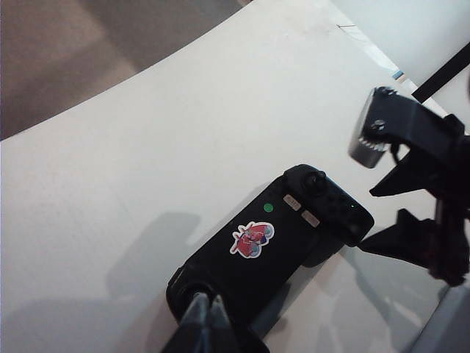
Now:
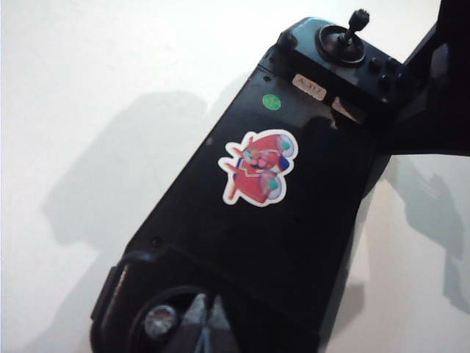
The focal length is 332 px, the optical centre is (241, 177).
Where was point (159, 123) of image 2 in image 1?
[218, 184]
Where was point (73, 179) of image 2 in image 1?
[178, 201]
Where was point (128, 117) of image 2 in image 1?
[206, 178]
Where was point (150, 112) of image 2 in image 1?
[216, 178]
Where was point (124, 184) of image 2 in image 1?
[196, 208]
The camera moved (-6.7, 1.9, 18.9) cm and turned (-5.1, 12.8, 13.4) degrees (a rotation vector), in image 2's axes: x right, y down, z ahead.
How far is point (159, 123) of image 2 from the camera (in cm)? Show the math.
Same point in image 1: (218, 184)
Lens distortion: small
Corrected for the turn = (218, 184) rotated by (5.1, -12.8, -13.4) degrees = (140, 169)
Parallax in y = 169 − 123 = 46 px
Pixels from centre = 169 − 177 = -8 px
Depth = (focal length × move down − pixels from centre × move ahead) ÷ parallax = (332 × 1.9 − (-8) × 18.9) ÷ 46 = (630.8 − (-151.2)) ÷ 46 = 782 ÷ 46 = 17.0 cm
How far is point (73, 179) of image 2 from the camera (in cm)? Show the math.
Same point in image 1: (178, 201)
Lens distortion: small
Corrected for the turn = (178, 201) rotated by (5.1, -12.8, -13.4) degrees = (102, 196)
Parallax in x = 102 − 73 = 29 px
Pixels from centre = 102 − 241 = -139 px
Depth = (focal length × move right − pixels from centre × move ahead) ÷ parallax = (332 × (-6.7) − (-139) × 18.9) ÷ 29 = (-2224.4 − (-2627.1)) ÷ 29 = 402.7 ÷ 29 = 13.9 cm
